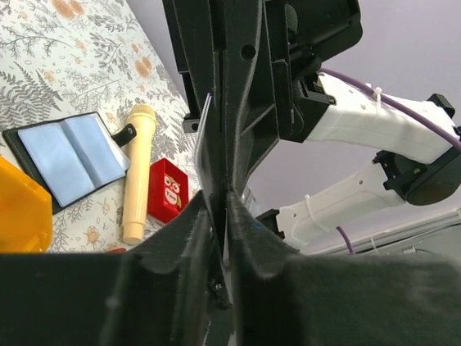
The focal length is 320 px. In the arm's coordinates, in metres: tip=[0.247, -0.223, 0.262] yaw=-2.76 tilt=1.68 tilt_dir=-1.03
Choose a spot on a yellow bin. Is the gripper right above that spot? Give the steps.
Yellow bin: at (8, 207)
Going straight down, the gripper lands at: (217, 198)
Offset right in the image ≈ -0.023 m
Offset up in the image ≈ 0.077 m, ignoring height (the point only appears below the landing spot because of the viewpoint)
Image right, in the arm's axes = (cos(yaw), sin(yaw)) = (cos(-2.76), sin(-2.76)) = (-0.928, -0.372)
Image up, in the arm's axes = (-sin(yaw), cos(yaw)) = (0.372, -0.928)
Move = offset right × image right + offset up × image up = -0.023 × (-0.928, -0.372) + 0.077 × (0.372, -0.928) = (0.050, -0.063) m
Goal = tip + move = (0.247, -0.223) + (0.050, -0.063) = (0.297, -0.286) m
Length of the move = √(0.050² + (-0.063)²) = 0.080 m
Lined up (within 0.02 m)? 0.080 ≥ 0.02, so no
